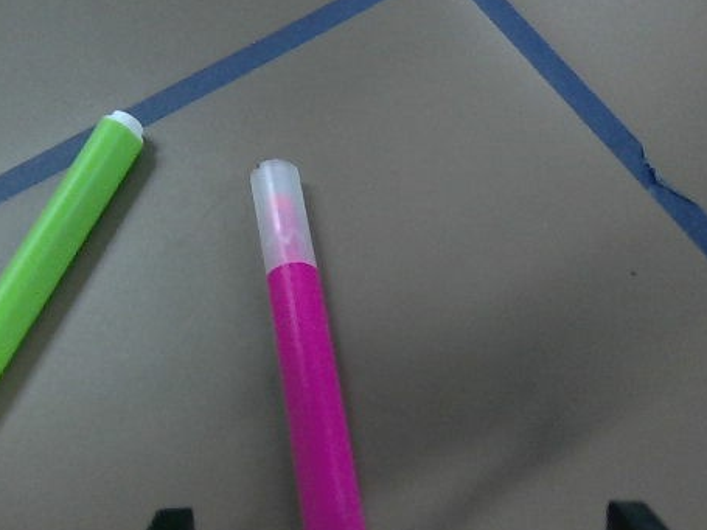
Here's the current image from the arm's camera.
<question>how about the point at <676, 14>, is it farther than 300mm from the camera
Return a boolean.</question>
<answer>False</answer>
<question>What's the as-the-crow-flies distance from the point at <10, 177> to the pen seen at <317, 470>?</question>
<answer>~144mm.</answer>
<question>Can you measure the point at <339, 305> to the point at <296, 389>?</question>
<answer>~32mm.</answer>
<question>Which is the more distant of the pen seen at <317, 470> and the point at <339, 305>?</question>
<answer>The point at <339, 305>.</answer>
